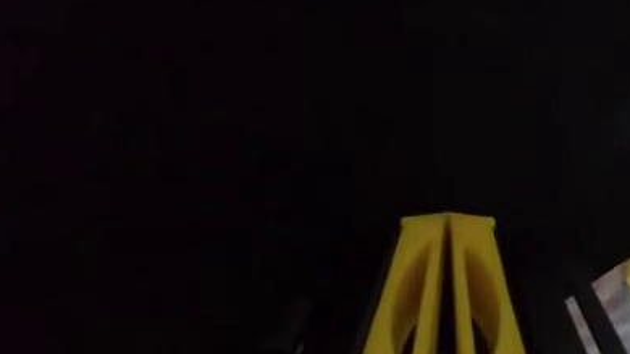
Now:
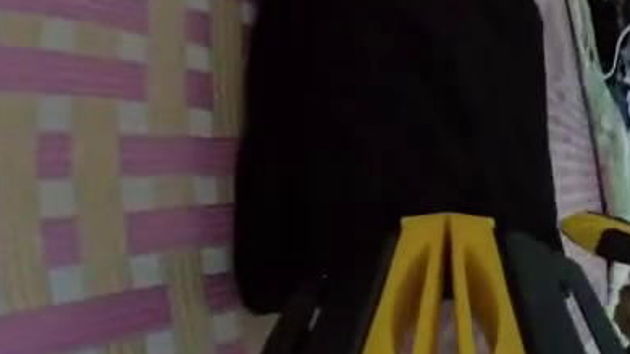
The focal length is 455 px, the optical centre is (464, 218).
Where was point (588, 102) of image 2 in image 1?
out of view
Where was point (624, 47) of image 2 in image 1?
out of view
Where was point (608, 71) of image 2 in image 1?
out of view
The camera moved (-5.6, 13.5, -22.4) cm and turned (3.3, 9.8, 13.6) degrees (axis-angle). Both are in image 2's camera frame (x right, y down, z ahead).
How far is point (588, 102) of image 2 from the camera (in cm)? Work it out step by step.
Match in image 1: out of view, so can't triangulate
Depth by eye ≈ 88.0 cm
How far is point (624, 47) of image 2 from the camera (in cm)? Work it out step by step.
Match in image 1: out of view, so can't triangulate
Depth by eye ≈ 90.3 cm
